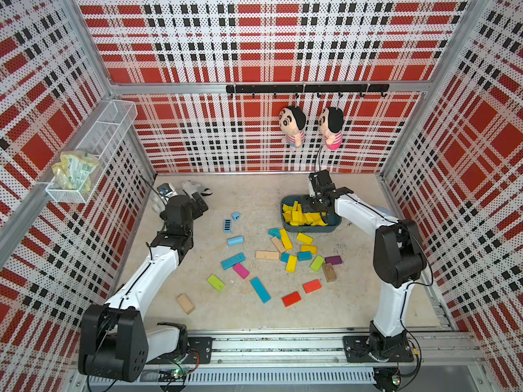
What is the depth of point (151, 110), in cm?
100.3
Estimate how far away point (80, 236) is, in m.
0.779
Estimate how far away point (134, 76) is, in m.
0.895
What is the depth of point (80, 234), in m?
0.780
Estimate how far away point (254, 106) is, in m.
0.999
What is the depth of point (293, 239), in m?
1.002
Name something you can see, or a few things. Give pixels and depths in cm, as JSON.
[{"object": "yellow-green packet in basket", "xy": [74, 170], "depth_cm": 63.7}, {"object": "black hook rail", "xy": [231, 89], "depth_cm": 89.7}, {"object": "blue-shirt hanging plush doll", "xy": [292, 119], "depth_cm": 92.4}]
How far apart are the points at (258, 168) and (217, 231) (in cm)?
42.0
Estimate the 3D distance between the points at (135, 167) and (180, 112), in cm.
34.1
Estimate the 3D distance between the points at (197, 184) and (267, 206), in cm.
32.6
